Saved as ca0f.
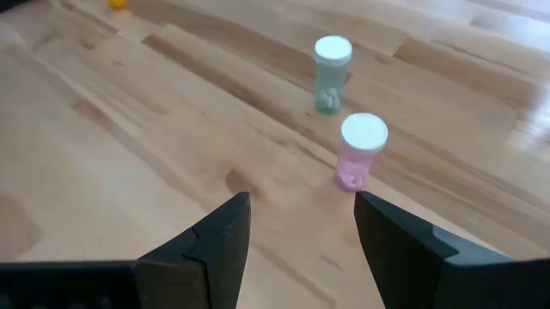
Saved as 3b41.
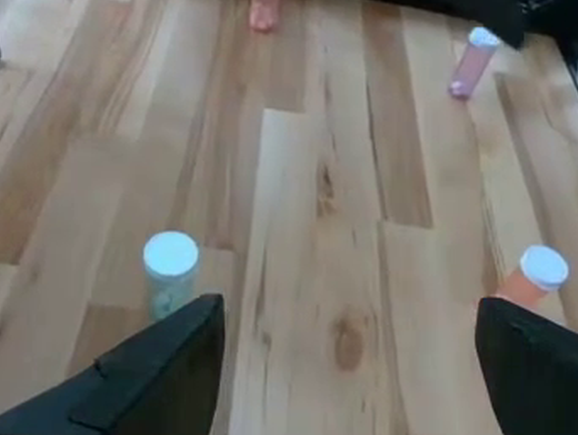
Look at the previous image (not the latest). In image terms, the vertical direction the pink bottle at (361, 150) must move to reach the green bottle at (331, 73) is up.
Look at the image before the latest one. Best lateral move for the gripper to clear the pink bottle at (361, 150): left.
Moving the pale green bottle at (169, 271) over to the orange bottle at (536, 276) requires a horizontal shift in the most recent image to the right.
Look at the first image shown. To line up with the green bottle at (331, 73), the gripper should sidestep right.
